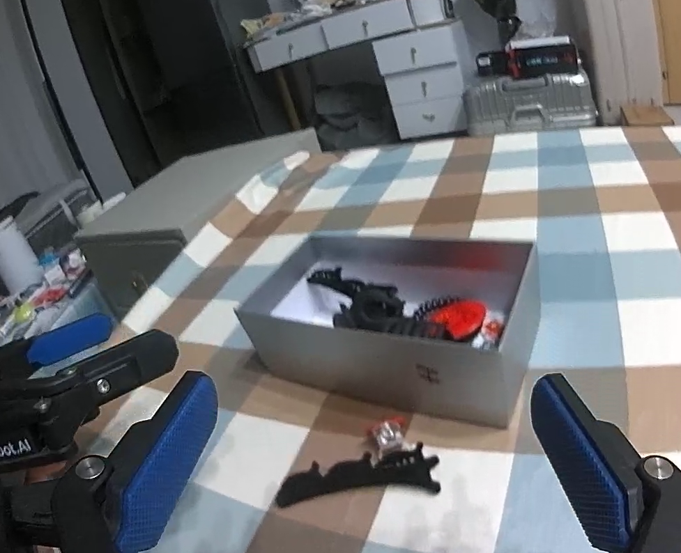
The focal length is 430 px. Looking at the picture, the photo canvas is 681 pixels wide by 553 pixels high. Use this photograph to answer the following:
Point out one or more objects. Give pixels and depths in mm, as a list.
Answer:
- black toothed hair clip (357,475): 213 mm
- silver box (401,372): 231 mm

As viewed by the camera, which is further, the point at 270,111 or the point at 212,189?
the point at 270,111

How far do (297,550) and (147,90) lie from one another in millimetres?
2694

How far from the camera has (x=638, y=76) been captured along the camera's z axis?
1.195 m

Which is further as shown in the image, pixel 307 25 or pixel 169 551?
pixel 307 25

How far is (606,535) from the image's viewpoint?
0.197 feet

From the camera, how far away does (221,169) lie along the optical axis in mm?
735

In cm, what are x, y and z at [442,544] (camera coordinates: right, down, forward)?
(4.6, 13.1, 17.4)

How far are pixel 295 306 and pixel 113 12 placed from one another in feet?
8.840

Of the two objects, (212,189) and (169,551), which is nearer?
(169,551)

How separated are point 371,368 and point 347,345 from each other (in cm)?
2.0

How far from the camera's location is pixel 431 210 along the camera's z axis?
458 millimetres

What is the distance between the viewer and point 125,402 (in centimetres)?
34.4

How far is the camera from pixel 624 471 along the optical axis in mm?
64

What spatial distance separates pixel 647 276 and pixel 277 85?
211.9 cm

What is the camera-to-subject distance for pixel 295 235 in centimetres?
51.2

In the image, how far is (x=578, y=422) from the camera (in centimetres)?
8.2

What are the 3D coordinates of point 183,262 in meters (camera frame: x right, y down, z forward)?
(-0.197, -0.016, 0.515)
